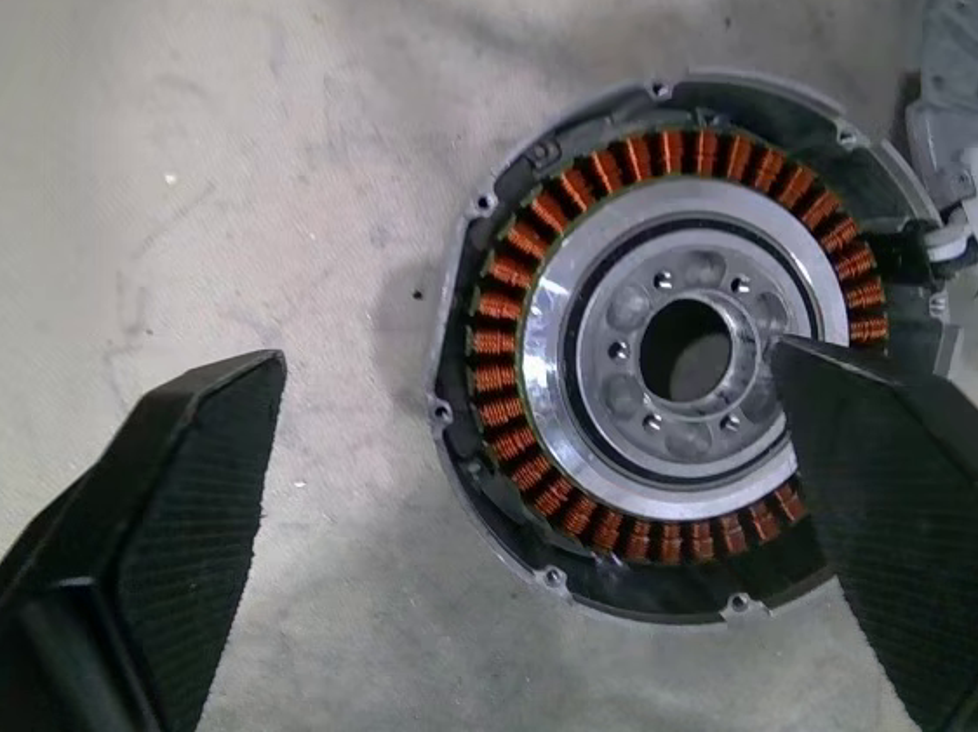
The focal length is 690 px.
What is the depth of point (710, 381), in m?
0.122
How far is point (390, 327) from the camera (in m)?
0.135
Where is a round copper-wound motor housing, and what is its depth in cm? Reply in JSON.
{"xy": [703, 218], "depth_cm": 11.7}
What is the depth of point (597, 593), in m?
0.116
